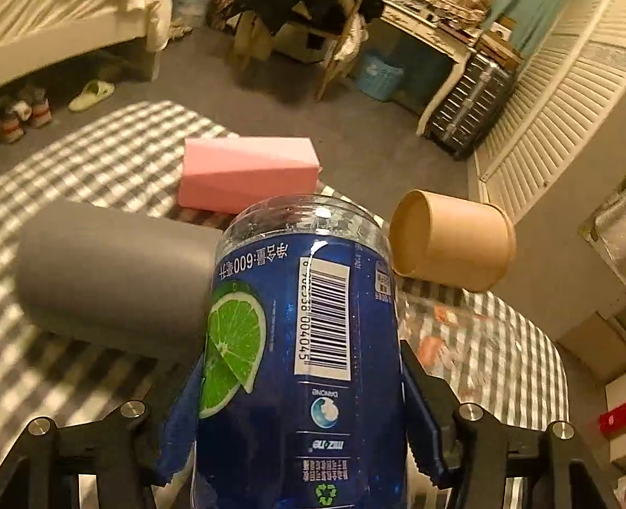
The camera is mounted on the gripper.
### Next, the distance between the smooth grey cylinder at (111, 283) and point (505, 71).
2.248 m

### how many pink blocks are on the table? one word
One

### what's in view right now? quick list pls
A bottle with a blue label, a grey cylinder, a pink block, a tan cup and a clear plastic item on a checkered cloth, with a bed, desk and suitcase behind.

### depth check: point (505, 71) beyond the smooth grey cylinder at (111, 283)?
Yes

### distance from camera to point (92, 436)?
0.061 m

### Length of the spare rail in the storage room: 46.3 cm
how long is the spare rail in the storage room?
The spare rail is 46.3 cm long.

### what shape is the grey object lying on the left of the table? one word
Cylinder

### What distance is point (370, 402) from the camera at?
0.083 m

